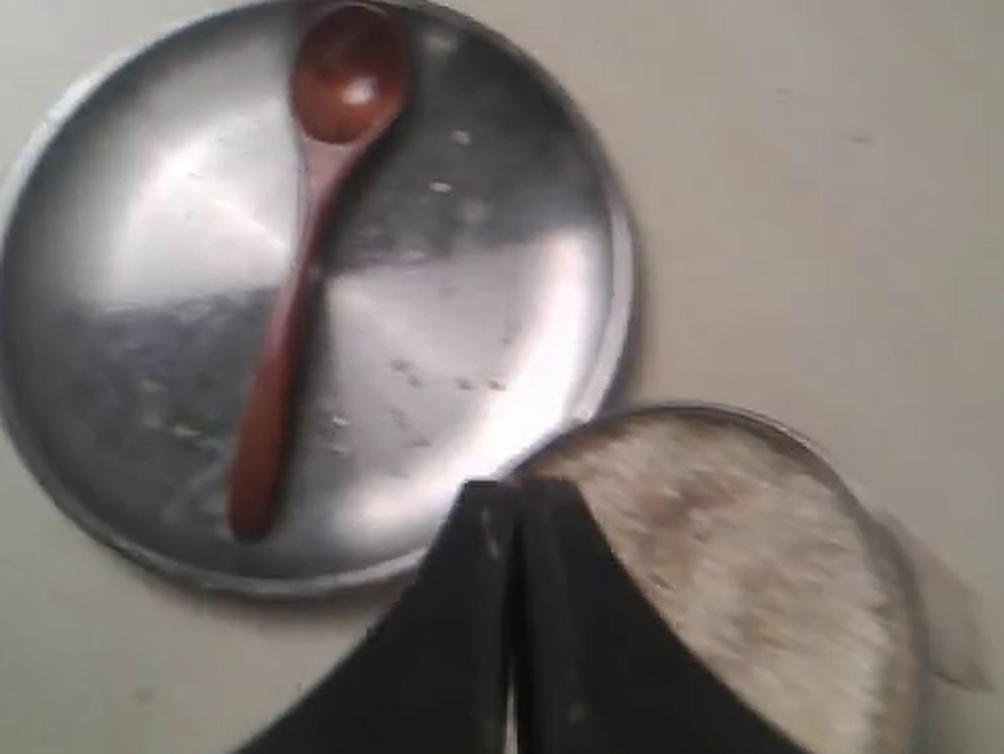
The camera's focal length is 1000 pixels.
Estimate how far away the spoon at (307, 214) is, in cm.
33.9
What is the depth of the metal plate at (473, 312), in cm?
31.7
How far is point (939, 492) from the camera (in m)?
0.34
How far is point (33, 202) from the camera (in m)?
0.32
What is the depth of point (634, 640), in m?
0.08
